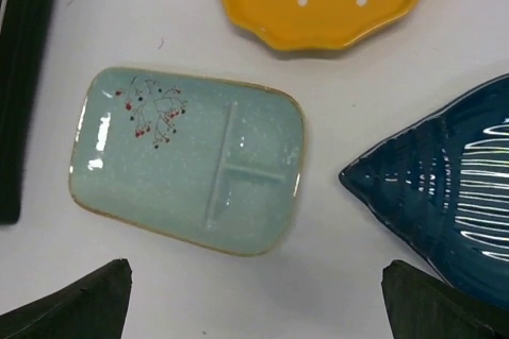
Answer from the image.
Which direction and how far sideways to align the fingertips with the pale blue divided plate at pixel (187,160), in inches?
2.4 inches to the left

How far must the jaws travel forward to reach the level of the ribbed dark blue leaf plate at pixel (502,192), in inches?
4.2 inches

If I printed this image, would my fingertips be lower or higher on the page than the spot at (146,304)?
higher

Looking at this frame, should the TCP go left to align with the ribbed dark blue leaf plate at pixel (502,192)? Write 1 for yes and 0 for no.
0

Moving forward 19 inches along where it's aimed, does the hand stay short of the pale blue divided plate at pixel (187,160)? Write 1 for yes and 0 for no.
0

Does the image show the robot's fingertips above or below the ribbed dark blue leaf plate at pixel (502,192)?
below

